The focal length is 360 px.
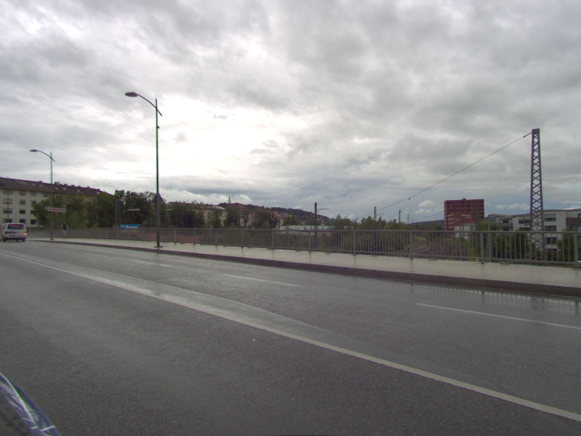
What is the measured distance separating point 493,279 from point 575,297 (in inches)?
62.3

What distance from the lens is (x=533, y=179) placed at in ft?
76.2

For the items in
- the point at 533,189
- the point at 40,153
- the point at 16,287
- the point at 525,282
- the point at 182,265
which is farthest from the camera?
the point at 40,153

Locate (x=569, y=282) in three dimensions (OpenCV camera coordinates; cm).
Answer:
(623, 140, 782)

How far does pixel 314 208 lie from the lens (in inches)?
2981

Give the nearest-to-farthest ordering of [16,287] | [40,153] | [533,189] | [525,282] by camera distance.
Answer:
[525,282] < [16,287] < [533,189] < [40,153]

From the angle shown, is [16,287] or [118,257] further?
[118,257]

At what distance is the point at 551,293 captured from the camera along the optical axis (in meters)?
7.58

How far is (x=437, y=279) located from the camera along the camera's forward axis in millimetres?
9322

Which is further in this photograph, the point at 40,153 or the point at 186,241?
the point at 40,153

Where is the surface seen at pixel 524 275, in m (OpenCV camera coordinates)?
(5.81, 1.40, 8.75)

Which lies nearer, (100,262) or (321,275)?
(321,275)

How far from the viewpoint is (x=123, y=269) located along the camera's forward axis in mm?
12301

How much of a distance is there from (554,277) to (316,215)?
67.3m

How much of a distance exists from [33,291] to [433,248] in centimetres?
1138

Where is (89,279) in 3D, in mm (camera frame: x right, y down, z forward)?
(-5426, 1613, 10075)

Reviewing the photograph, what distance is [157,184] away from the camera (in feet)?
70.9

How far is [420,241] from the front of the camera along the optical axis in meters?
12.8

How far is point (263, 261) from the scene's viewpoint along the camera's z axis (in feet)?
46.2

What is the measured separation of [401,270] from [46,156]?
39077mm

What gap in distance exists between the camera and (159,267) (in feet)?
41.9

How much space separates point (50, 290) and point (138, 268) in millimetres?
4122

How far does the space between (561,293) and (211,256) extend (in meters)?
13.0
